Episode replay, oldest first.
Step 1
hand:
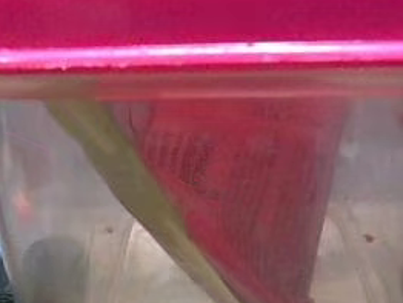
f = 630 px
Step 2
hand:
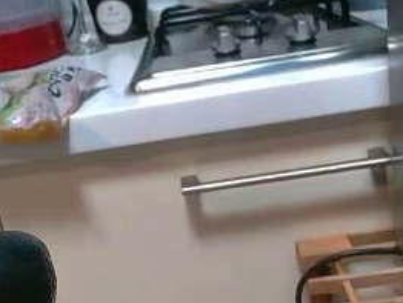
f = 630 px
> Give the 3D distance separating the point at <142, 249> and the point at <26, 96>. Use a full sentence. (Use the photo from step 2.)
Measured point to point, the point at <142, 249> and the point at <26, 96> are 187 millimeters apart.
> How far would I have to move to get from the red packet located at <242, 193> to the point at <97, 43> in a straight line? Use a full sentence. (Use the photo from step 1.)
Measured point to point, the red packet located at <242, 193> and the point at <97, 43> are 20 millimeters apart.
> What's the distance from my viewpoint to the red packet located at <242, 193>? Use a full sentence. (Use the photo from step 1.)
From where the picture was taken, the red packet located at <242, 193> is about 62 millimeters away.
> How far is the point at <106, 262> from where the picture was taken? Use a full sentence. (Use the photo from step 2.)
The point at <106, 262> lies at roughly 625 millimeters from the camera.
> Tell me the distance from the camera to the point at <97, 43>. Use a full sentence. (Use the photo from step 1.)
The point at <97, 43> appears at a camera distance of 55 millimeters.
